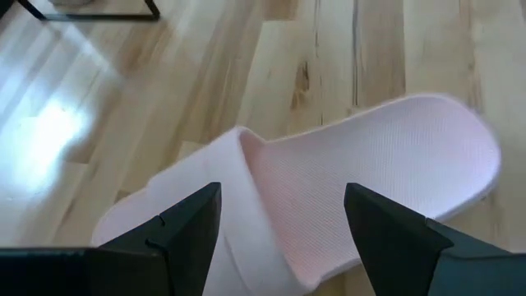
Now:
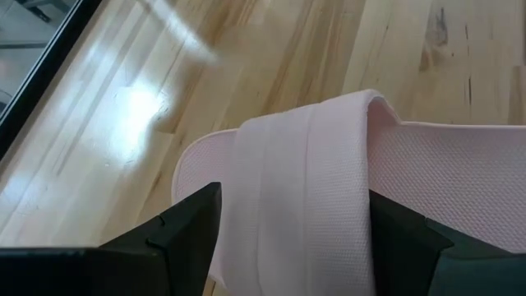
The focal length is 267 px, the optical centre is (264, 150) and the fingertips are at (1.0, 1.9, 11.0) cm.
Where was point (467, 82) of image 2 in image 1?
[320, 118]
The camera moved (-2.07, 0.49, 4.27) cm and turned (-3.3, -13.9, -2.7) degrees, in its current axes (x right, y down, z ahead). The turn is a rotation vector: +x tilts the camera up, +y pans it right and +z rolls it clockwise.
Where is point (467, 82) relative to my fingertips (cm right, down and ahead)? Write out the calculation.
In image 1: (320, 118)
Lens distortion: small
Without the rotation = (320, 118) rotated by (3.3, 13.9, 2.7) degrees = (396, 103)
Shift in x = 396 - 467 = -71 px
Pixels from centre = 396 - 264 = 132 px
Depth = (focal length * move right - pixels from centre * move ahead) / shift = (267 * (-2.07) - 132 * 4.27) / (-71) = (-552.69 - 563.64) / (-71) = -1116.33 / (-71) = 15.7 cm
Right of the camera = (x - centre x) * depth / focal length = (467 - 264) * 15.7 / 267 = 11.9 cm
Down from the camera = (y - centre y) * depth / focal length = (82 - 150) * 15.7 / 267 = -4.0 cm
Offset = (right, down, depth) - fingertips = (11.9, -4.0, 15.7) - (1.0, 1.9, 11.0) = (10.9, -5.9, 4.7) cm
Would closing now pinch that exact spot? no
